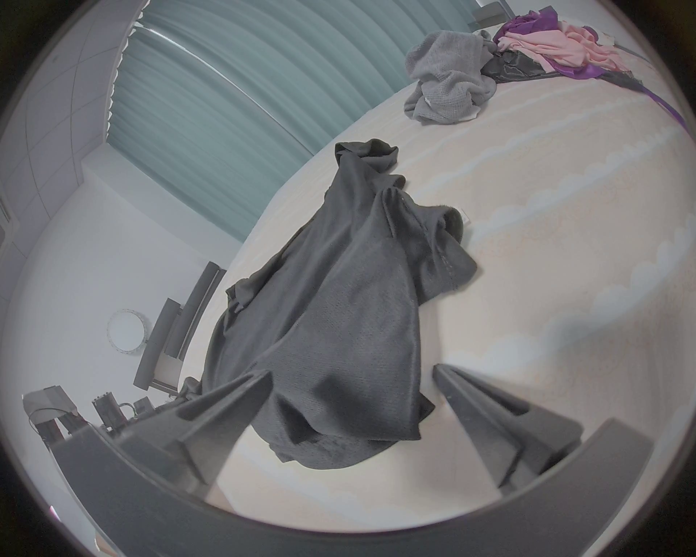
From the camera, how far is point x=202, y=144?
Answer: about 1.248 m
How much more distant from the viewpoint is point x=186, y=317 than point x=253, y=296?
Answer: about 1.322 m
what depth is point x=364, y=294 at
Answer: about 0.113 m
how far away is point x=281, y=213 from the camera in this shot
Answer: about 0.577 m
